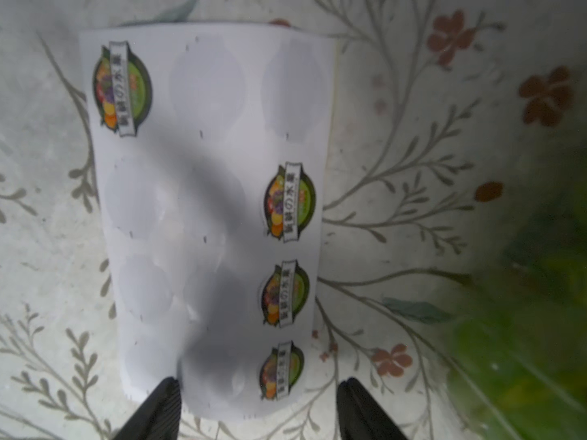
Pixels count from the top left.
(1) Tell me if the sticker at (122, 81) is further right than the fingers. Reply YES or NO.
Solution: NO
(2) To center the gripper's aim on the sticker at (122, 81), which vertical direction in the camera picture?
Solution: up
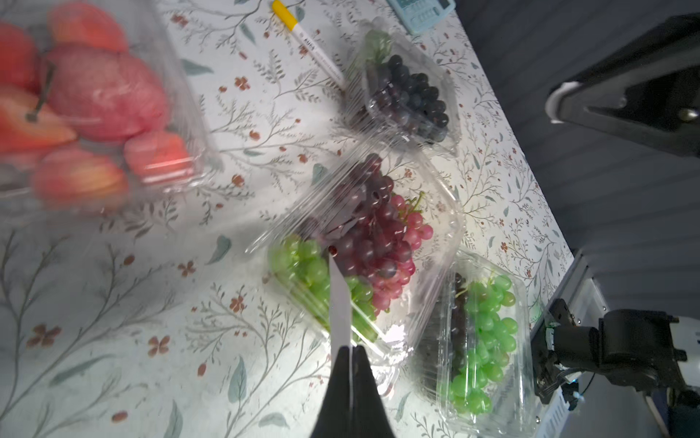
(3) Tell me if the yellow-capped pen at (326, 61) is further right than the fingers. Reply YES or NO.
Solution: NO
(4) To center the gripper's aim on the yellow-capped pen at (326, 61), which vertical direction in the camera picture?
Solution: up
